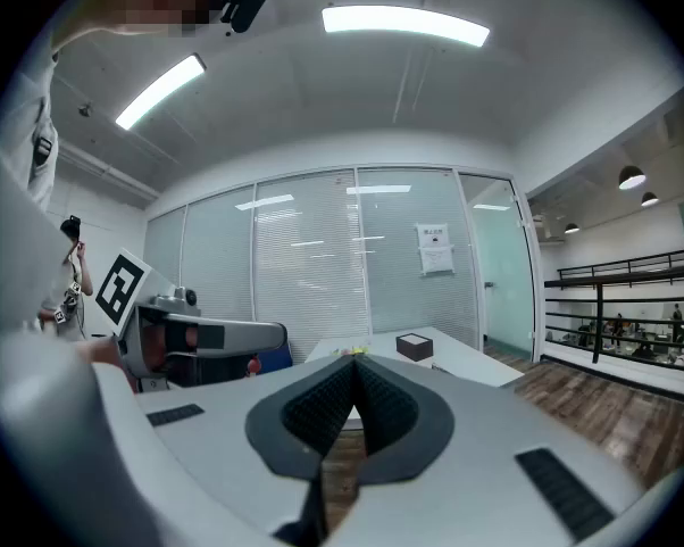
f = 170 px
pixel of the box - column 413, row 346
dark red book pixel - not found
